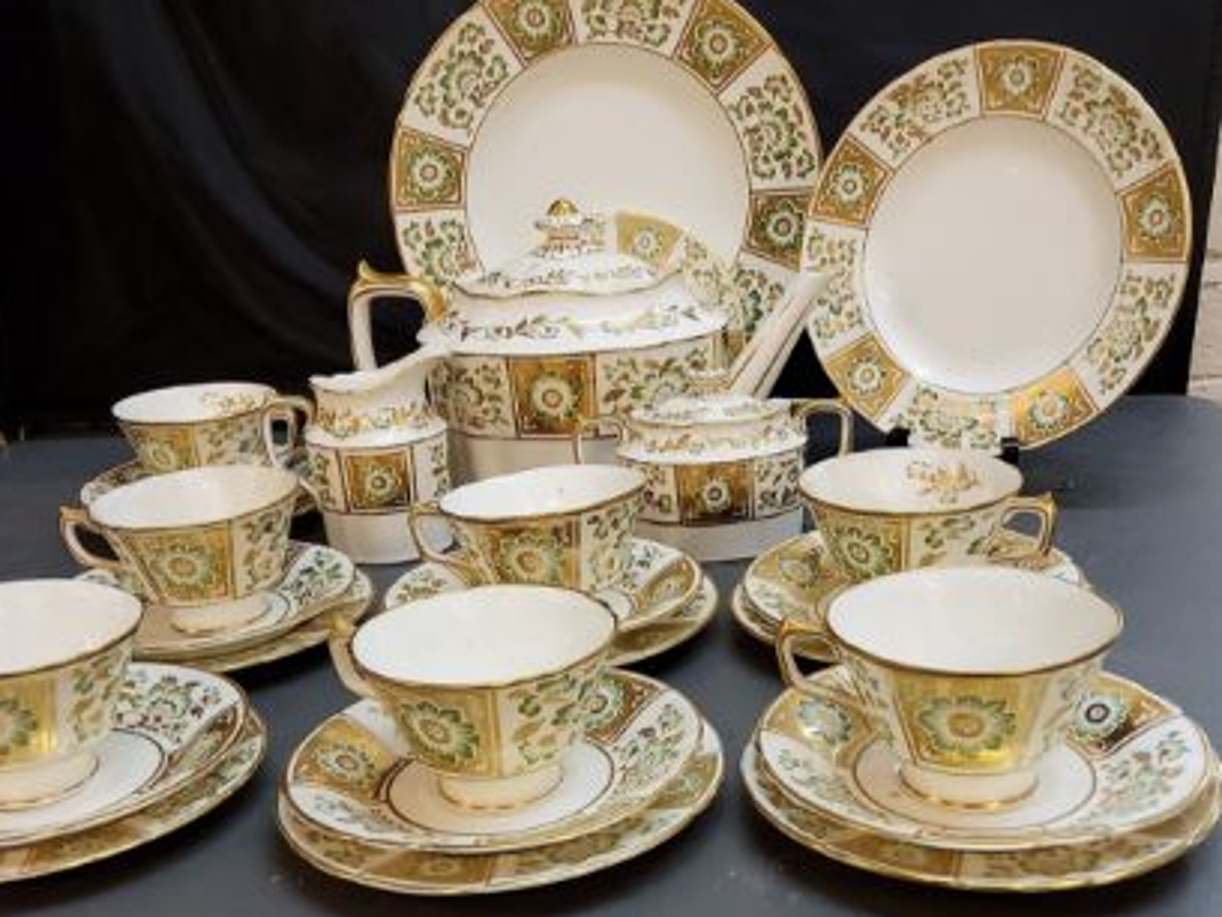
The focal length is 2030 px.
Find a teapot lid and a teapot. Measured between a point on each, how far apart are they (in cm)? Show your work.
Teapot lid: at (564, 262), depth ~ 99.7 cm
Teapot: at (567, 343), depth ~ 97.2 cm
Gap in the image plane ~ 4.1 cm
Depth gap = 99.7 - 97.2 = 2.5 cm
Distance = sqrt(gap in the image plane**2 + depth gap**2) = sqrt(4.1**2 + 2.5**2) = 4.8 cm
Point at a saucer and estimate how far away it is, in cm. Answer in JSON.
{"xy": [1067, 795], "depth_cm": 70.2}
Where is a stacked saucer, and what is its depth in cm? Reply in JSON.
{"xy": [492, 750], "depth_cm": 70.8}
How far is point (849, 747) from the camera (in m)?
0.736
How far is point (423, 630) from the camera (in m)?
0.771
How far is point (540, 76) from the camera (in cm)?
112.7
